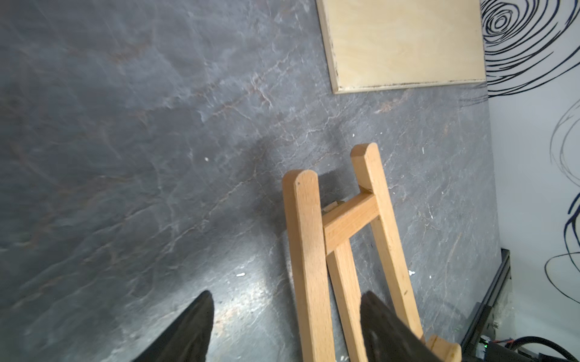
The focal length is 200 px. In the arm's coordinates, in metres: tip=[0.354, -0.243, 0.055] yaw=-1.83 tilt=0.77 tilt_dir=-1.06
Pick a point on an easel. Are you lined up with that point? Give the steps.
Easel: at (319, 234)
Spot straight below the gripper: (247, 267)
Error right in the image ≈ 0.033 m
Error up in the image ≈ 0.021 m
Image right, in the arm's axes = (cos(yaw), sin(yaw)) = (cos(-1.83), sin(-1.83)) = (-0.256, -0.967)
Image up, in the arm's axes = (-sin(yaw), cos(yaw)) = (0.967, -0.256)
Move = error right · image right + error up · image up = 0.033 · (-0.256, -0.967) + 0.021 · (0.967, -0.256) = (0.012, -0.037) m
Goal = tip + move = (0.354, -0.243) + (0.012, -0.037) = (0.366, -0.280) m
Length of the move = √(0.012² + (-0.037)²) = 0.039 m
Lined up (within 0.02 m)? 0.039 ≥ 0.02, so no
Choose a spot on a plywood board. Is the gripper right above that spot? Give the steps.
Plywood board: at (393, 43)
Spot straight below the gripper: (247, 267)
Error right in the image ≈ 0.166 m
Error up in the image ≈ 0.199 m
Image right, in the arm's axes = (cos(yaw), sin(yaw)) = (cos(-1.83), sin(-1.83)) = (-0.256, -0.967)
Image up, in the arm's axes = (-sin(yaw), cos(yaw)) = (0.967, -0.256)
Move = error right · image right + error up · image up = 0.166 · (-0.256, -0.967) + 0.199 · (0.967, -0.256) = (0.150, -0.211) m
Goal = tip + move = (0.354, -0.243) + (0.150, -0.211) = (0.504, -0.454) m
Length of the move = √(0.150² + (-0.211)²) = 0.259 m
Lined up (within 0.02 m)? 0.259 ≥ 0.02, so no
